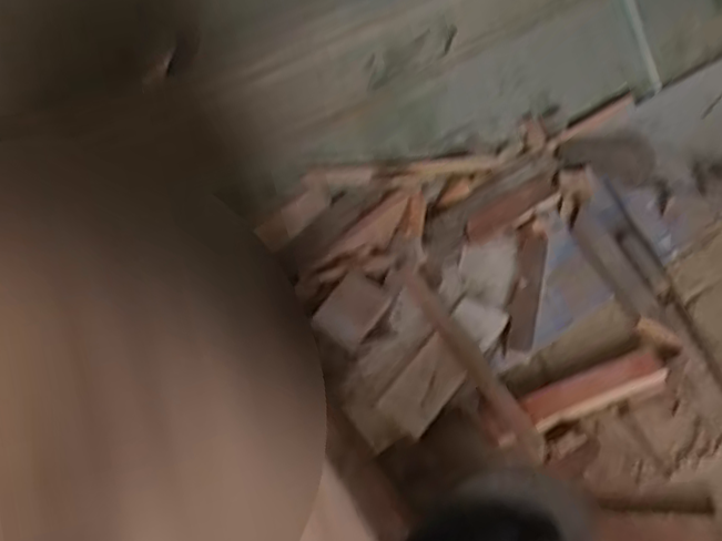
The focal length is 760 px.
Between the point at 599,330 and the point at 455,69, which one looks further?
the point at 455,69

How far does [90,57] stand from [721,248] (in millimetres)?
801

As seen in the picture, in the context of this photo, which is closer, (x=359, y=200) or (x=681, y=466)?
(x=681, y=466)

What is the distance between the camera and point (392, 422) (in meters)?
0.780

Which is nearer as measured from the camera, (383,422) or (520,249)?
(383,422)

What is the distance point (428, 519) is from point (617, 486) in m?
0.256

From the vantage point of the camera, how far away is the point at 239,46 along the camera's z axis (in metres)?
0.846

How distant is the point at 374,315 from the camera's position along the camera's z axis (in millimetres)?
857

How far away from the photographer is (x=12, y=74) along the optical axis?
95.8 centimetres

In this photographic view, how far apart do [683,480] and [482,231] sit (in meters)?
0.361

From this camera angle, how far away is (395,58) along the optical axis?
958mm

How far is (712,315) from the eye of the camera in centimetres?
84.1

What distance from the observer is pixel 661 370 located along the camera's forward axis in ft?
2.612

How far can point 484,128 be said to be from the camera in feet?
3.278

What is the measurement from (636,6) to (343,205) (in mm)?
550

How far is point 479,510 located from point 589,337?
13.88 inches

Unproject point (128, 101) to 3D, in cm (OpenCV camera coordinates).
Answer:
(-31.1, -22.6, 101.2)

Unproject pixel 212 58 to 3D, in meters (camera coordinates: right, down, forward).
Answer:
(-0.165, -0.235, 0.837)

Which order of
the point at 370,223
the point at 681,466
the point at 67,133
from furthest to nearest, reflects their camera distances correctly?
the point at 67,133 > the point at 370,223 > the point at 681,466

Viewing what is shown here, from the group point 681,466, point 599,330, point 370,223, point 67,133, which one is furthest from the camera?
point 67,133

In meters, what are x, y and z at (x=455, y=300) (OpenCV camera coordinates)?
(0.109, 0.035, 0.873)

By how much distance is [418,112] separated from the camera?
0.978 m

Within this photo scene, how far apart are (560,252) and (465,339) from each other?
0.574 feet
